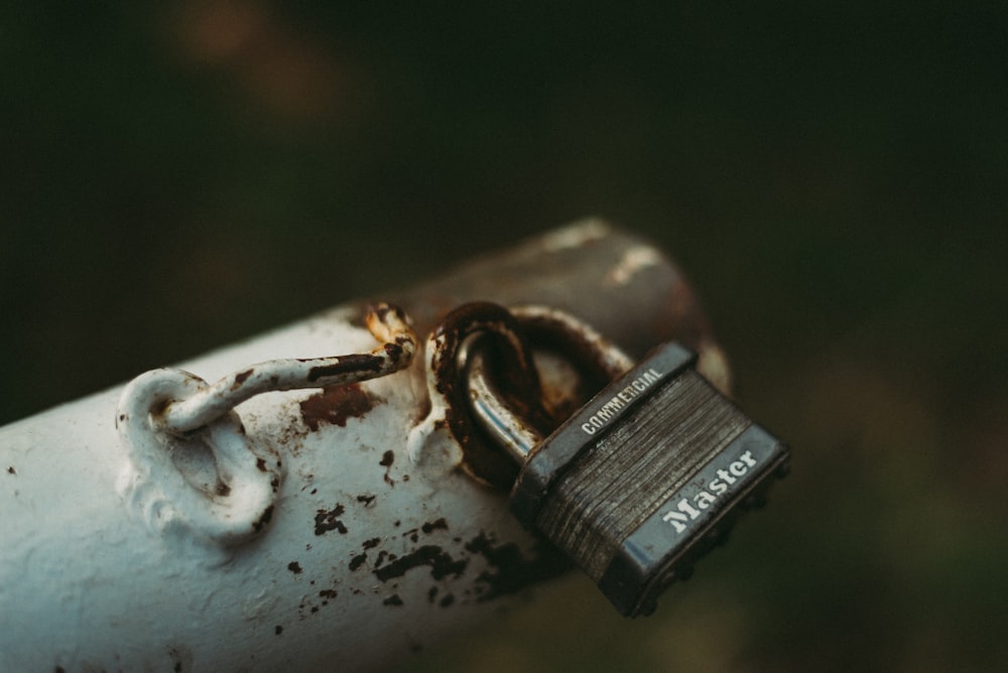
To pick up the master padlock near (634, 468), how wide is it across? 2.0 inches
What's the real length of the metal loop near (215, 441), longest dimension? 2.6 inches
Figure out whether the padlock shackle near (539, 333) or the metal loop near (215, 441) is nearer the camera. The metal loop
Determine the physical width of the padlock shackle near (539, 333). 1.3 inches
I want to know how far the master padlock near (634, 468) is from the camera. 11.0 inches
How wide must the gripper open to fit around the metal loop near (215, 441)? 1.3 inches
